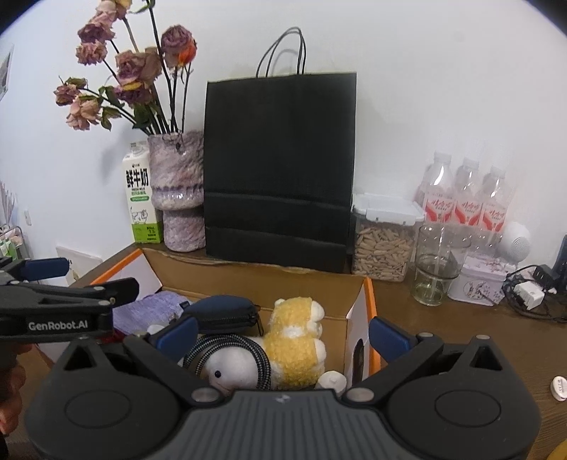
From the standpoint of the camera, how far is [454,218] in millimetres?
395

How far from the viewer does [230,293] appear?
1.193 feet

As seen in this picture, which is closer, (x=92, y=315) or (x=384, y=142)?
(x=92, y=315)

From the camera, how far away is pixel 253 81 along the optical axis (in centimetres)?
35.0

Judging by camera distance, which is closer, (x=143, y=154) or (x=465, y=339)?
(x=465, y=339)

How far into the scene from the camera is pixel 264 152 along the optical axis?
39.2 centimetres

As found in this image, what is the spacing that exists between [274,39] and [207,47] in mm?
148

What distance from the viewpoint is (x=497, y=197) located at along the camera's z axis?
363mm

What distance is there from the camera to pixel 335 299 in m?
0.328

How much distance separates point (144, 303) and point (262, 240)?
0.222 meters

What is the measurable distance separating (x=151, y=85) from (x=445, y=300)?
0.600 metres

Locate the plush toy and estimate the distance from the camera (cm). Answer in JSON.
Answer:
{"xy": [298, 340], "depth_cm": 23.0}

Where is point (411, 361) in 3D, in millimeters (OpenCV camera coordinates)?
(39, 32, 69)

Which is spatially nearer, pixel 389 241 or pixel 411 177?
pixel 389 241

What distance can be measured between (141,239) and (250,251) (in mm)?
292

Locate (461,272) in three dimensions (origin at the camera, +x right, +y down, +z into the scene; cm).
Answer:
(28.5, 2.7, 35.4)

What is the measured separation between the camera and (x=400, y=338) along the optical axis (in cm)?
10.1

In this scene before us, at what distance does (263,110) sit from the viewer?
36.4cm
